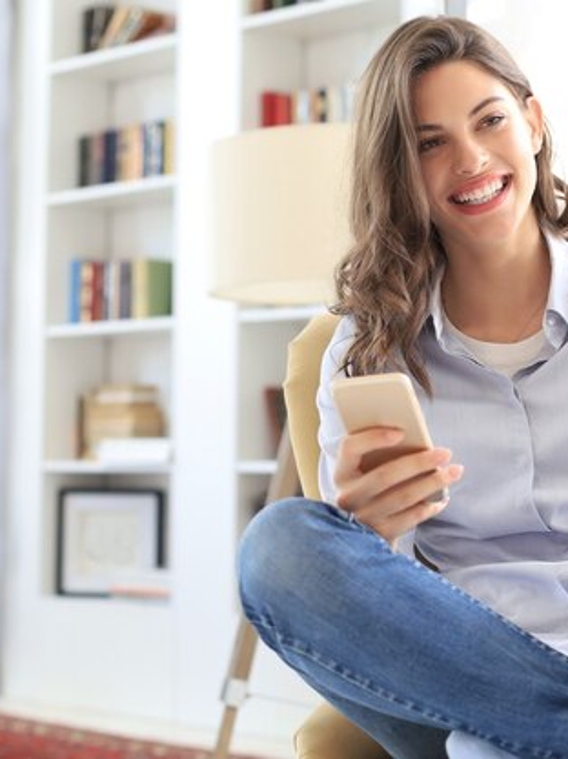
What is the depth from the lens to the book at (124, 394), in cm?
425.8
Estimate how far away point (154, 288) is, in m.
4.199
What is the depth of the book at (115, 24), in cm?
439.6
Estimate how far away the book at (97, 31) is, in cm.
446.3
